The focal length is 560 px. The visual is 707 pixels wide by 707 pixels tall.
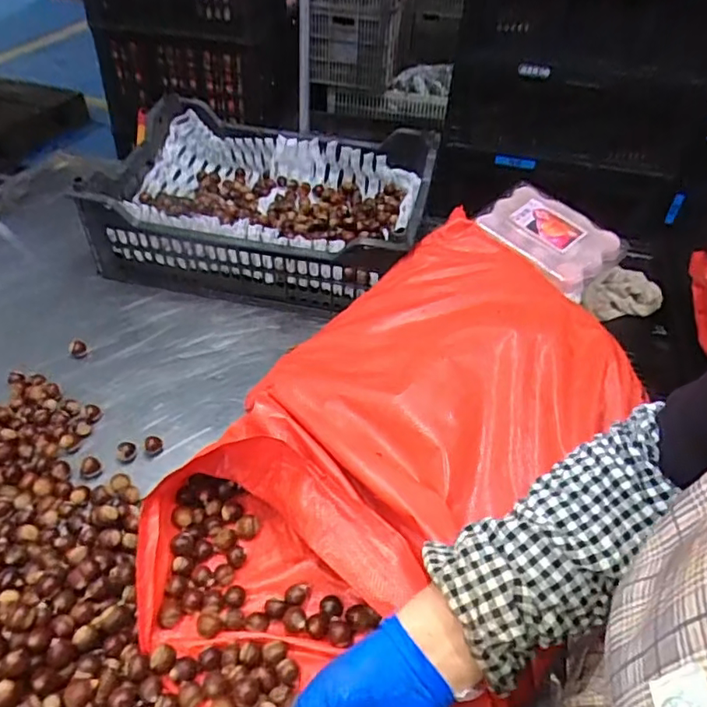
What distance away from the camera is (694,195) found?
130.9 centimetres

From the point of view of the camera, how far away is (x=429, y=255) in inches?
29.65

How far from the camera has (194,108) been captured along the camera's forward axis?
925mm

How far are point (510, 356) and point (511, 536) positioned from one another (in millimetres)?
267

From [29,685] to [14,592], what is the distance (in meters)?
0.088

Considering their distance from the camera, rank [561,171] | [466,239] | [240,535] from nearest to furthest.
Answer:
1. [240,535]
2. [466,239]
3. [561,171]

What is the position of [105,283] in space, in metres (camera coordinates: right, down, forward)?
(-0.386, -0.110, 0.876)

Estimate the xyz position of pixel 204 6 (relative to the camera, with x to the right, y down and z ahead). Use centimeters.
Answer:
(-32.0, -74.5, 120.8)

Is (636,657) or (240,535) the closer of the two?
(636,657)

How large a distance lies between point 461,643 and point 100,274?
0.759 m

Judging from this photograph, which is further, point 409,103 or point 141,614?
point 409,103

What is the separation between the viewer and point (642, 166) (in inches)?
51.68

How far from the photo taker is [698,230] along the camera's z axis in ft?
4.264

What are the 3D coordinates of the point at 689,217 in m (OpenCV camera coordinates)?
(0.791, -0.320, 1.323)

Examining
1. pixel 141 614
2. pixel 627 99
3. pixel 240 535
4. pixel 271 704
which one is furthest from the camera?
pixel 627 99

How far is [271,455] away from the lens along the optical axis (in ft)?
1.906

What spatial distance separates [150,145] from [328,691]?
0.861 meters

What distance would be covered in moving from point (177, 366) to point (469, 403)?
407 millimetres

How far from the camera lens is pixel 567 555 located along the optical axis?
37.9 centimetres

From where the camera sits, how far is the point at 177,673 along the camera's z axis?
49.6 centimetres

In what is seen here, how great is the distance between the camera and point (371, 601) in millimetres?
498

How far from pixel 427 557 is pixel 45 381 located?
1.851 feet

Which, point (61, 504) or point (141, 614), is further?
point (61, 504)
